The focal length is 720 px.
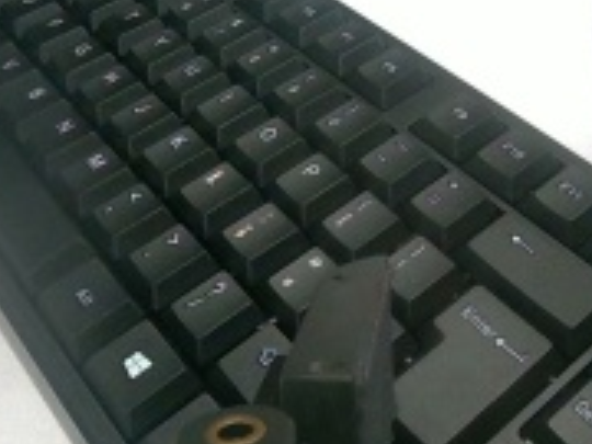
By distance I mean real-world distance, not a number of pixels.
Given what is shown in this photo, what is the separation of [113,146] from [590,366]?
0.456ft

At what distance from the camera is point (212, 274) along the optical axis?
167mm

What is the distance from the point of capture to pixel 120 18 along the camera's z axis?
9.40 inches

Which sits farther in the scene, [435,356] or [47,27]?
[47,27]

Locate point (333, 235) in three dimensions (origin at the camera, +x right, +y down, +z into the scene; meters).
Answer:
(0.009, 0.003, 0.164)

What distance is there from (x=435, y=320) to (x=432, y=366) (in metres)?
0.011

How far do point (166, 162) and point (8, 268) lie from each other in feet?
0.144

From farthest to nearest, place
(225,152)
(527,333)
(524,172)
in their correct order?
(225,152), (524,172), (527,333)

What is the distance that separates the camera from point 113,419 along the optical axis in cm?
14.9

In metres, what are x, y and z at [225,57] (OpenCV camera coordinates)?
(-0.019, -0.047, 0.219)

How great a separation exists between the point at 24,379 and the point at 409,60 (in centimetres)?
12.7

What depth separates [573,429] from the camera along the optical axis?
0.403 ft

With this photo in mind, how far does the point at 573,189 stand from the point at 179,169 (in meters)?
0.097

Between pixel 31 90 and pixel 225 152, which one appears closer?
pixel 225 152

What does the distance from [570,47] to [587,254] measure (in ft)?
0.348

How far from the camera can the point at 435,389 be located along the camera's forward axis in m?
0.134

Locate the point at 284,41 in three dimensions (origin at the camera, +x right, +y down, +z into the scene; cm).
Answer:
(-0.2, -5.4, 22.4)

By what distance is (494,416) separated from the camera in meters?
0.130

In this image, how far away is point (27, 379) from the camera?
0.179 meters

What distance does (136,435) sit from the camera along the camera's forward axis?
144 mm

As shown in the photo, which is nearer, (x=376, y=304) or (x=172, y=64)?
(x=376, y=304)

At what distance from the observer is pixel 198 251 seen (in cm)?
16.9

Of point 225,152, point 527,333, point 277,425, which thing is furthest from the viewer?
point 225,152
